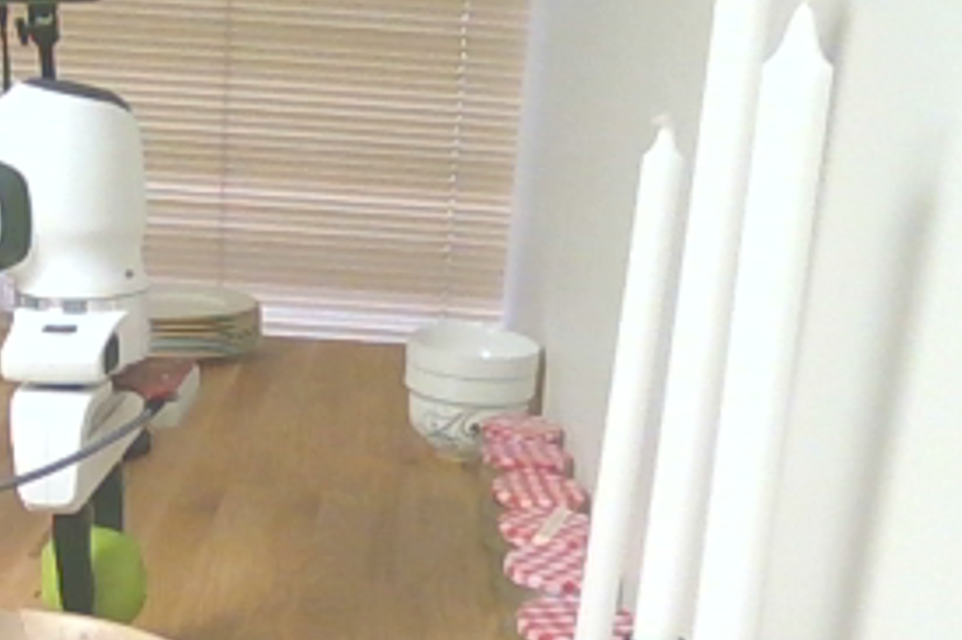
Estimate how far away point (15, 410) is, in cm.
83.1
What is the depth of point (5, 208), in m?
0.83
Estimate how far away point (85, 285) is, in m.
0.85
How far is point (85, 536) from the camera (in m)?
0.90
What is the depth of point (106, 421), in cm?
90.8
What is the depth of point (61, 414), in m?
0.83
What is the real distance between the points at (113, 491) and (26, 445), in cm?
15.0
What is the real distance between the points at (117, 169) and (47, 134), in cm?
4.7
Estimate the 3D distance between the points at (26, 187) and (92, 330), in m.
0.10
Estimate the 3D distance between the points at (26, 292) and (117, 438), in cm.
12.4
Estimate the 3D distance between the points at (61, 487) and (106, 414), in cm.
9.1
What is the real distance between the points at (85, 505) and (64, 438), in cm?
7.7
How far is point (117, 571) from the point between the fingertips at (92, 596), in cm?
3.5
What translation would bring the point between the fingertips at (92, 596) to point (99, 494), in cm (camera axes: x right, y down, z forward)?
0.3, -7.2, 1.1
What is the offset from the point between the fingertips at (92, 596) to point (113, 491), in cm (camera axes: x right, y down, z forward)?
1.4, -7.5, 0.9
